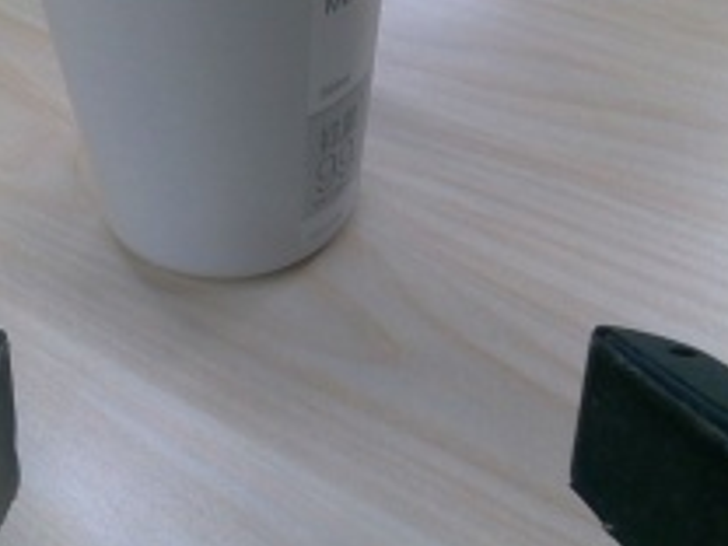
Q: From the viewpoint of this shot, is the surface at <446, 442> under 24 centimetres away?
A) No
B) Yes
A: B
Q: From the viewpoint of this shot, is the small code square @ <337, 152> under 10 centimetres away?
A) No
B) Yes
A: A
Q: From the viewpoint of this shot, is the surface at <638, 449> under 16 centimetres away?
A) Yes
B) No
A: A
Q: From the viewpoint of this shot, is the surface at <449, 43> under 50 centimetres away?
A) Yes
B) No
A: A
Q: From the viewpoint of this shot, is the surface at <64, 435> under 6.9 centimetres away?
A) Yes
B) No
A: B
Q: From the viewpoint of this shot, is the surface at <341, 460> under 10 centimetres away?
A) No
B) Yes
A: A
